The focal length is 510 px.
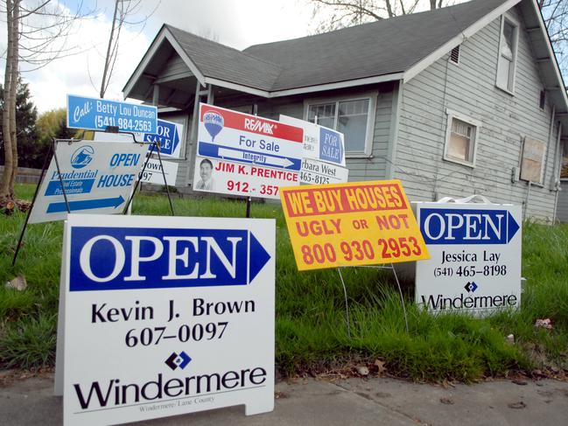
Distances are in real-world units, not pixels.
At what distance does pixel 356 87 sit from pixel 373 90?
1.57 feet

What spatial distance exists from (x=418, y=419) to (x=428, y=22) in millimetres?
13458

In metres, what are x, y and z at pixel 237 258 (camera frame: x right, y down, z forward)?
(-0.27, 0.26, 2.93)

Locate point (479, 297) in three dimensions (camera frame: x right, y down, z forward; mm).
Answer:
(1684, 733, 4379)

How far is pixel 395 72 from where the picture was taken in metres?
10.7

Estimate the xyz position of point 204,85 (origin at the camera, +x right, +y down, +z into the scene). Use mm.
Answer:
(-1935, -3104, 12328)

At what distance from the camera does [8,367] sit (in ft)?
10.9

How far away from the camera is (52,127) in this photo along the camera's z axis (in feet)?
141

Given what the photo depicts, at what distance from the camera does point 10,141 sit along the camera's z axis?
786 cm

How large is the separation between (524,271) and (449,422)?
347 centimetres

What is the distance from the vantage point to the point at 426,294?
165 inches

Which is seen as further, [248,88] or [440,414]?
[248,88]

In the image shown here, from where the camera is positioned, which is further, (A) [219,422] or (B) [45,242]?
(B) [45,242]

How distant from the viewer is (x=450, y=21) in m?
13.4

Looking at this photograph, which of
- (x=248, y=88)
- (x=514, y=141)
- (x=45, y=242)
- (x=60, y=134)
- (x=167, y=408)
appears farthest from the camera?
(x=60, y=134)

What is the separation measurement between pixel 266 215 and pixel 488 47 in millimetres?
9500

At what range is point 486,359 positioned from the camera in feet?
11.9

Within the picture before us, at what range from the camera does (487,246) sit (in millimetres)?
4457

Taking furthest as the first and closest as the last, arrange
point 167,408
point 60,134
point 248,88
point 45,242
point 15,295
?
point 60,134
point 248,88
point 45,242
point 15,295
point 167,408

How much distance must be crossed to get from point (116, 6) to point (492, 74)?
33.2ft

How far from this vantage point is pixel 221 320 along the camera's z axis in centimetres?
285

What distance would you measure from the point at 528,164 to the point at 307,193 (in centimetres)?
1393
